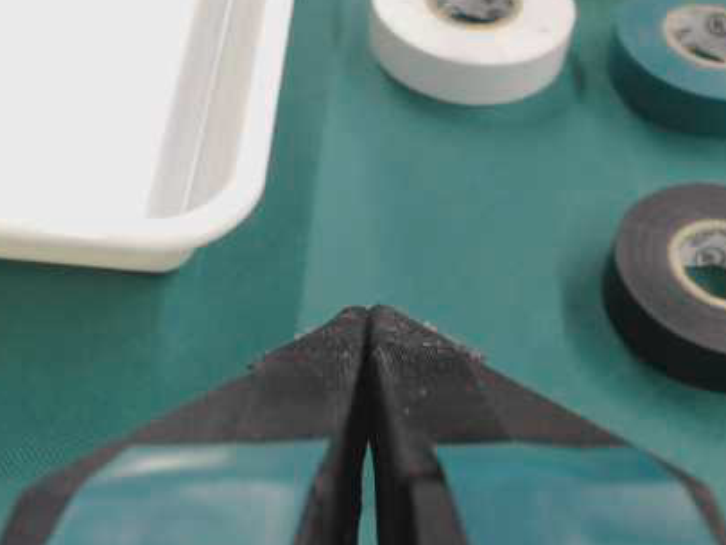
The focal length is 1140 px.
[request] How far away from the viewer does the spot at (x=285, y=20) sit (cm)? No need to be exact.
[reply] 38
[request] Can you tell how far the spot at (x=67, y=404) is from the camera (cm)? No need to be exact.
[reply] 32
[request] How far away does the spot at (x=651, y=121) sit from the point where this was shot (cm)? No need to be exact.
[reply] 42
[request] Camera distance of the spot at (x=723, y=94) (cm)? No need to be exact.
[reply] 41
